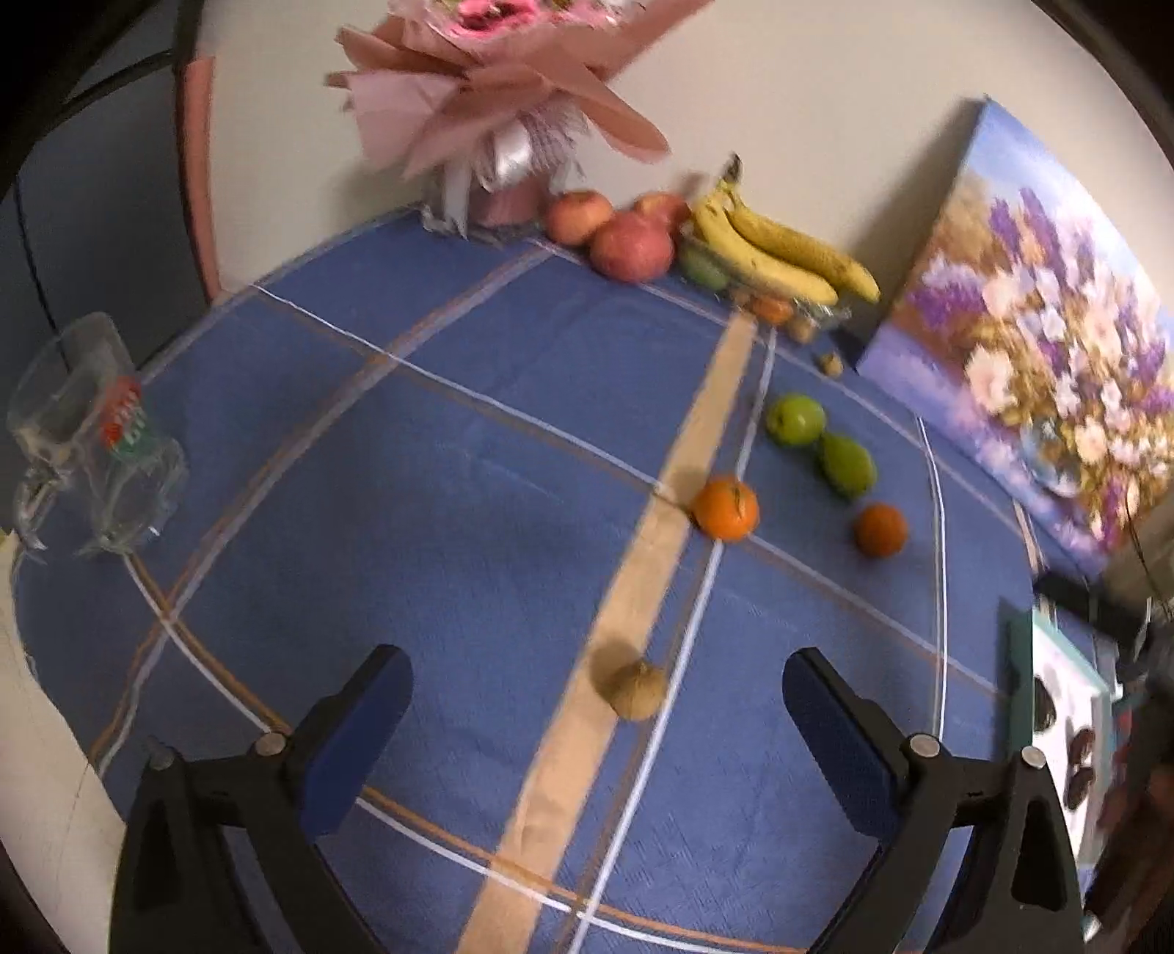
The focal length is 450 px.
[request] Which statement about distance from the camera is false: the red fruit at x=633, y=246 is nearer or the smaller orange at x=723, y=508 is nearer?
[reply] The red fruit is nearer.
[request] Is the claim 'the smaller orange at x=723, y=508 is nearer the camera than the red fruit at x=633, y=246' true?
[reply] Yes.
